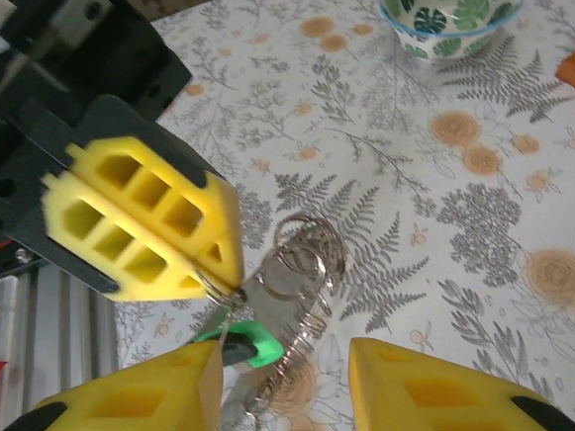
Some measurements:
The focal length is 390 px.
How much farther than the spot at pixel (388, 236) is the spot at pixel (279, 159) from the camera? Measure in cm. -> 5.9 centimeters.
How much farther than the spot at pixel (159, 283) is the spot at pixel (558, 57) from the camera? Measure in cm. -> 23.9 centimeters.
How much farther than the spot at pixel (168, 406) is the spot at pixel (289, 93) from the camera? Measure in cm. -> 33.7 centimeters.
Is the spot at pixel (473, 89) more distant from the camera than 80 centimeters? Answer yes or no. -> No.
